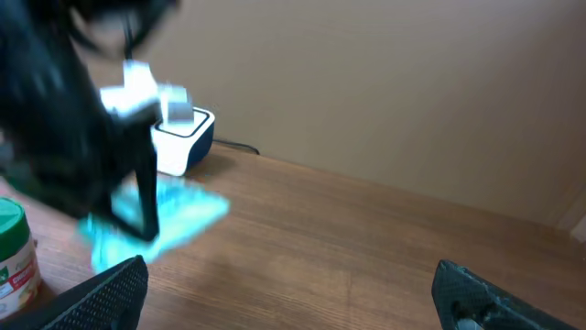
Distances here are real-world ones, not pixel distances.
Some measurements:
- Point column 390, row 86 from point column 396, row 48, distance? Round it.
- 7 centimeters
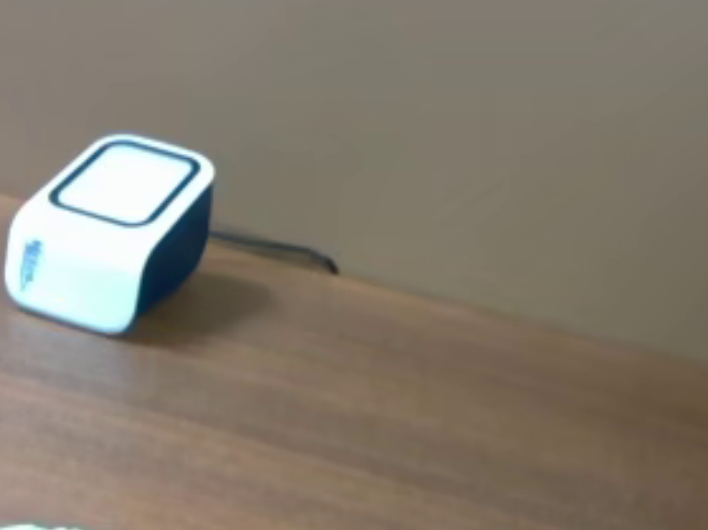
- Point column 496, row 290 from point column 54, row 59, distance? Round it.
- 38 centimeters
